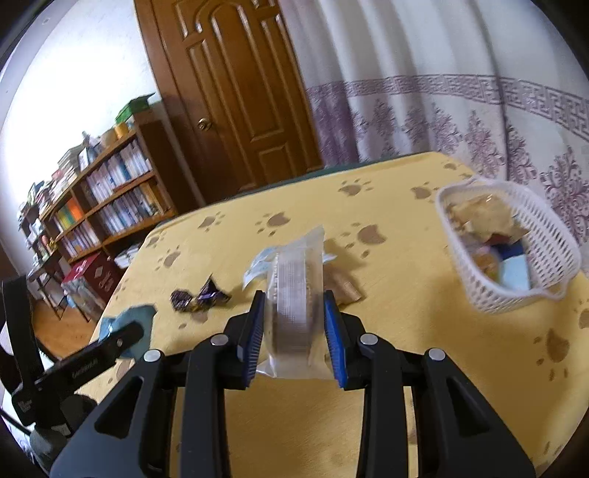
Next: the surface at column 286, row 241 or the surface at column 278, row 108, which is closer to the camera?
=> The surface at column 286, row 241.
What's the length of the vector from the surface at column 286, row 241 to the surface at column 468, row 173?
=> Approx. 39.7 cm.
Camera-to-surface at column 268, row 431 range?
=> Approx. 14.3 cm.
